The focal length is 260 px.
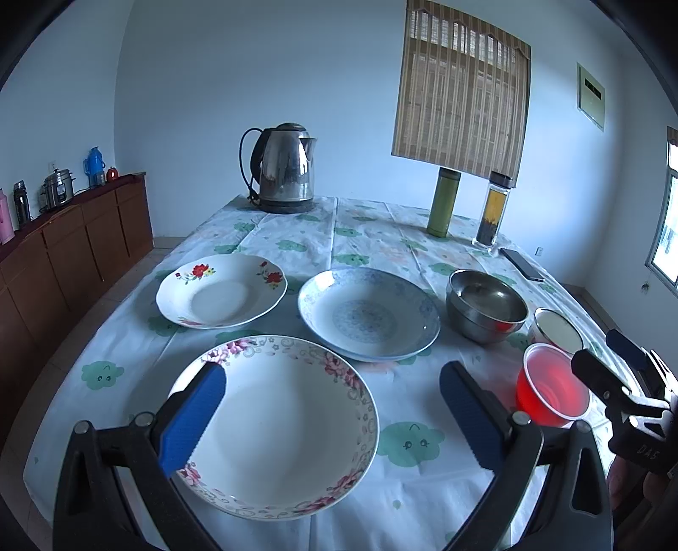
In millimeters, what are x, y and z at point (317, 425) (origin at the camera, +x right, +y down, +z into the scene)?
(-11, 115, 198)

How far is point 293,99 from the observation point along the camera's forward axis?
145.4 centimetres

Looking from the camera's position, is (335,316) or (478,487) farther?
(335,316)

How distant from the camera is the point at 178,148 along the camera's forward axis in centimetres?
162.4

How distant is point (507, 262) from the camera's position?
1.822ft

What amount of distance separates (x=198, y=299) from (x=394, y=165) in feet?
5.922

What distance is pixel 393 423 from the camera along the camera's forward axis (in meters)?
0.205

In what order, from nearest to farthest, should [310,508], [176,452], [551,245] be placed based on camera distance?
[176,452], [310,508], [551,245]

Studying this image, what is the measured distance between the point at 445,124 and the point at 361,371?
79.90 inches

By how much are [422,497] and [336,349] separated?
0.526 ft

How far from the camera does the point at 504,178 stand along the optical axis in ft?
1.630

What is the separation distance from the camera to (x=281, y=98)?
144.5 cm

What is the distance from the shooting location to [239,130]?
1.573m

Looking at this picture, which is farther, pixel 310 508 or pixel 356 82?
pixel 356 82

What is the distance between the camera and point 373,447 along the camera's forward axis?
0.160m

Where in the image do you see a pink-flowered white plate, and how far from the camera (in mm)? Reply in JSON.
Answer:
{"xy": [280, 420], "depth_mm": 199}

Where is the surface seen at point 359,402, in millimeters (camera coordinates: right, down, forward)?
(24, 94, 202)

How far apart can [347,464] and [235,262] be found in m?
0.317
